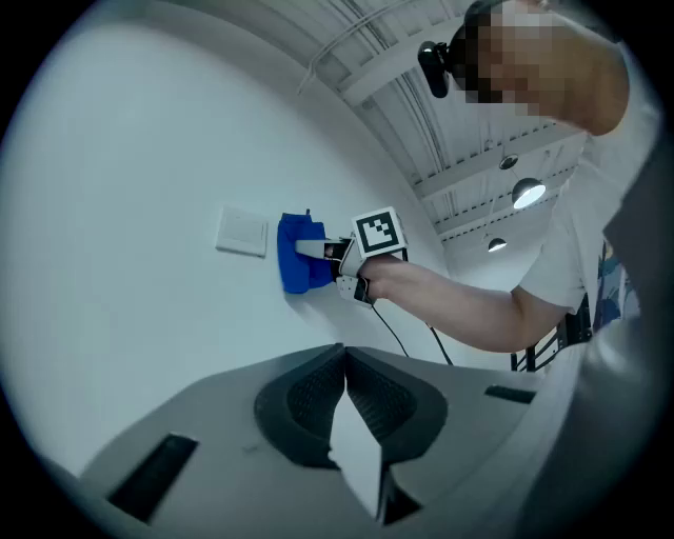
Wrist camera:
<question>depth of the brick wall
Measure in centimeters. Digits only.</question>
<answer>Not in frame</answer>
<question>I want to know how far the cloth is from the camera. Measure in centimeters. Digits only.</question>
<answer>29.3</answer>
<question>How far does the point at column 367, row 155 lie from the point of view of this shot, in centimeters? Digits only.</question>
<answer>90.7</answer>
<question>Are the camera and the switch plate more than 50 centimeters apart? Reply YES or NO.</question>
<answer>NO</answer>
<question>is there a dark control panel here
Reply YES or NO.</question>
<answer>NO</answer>
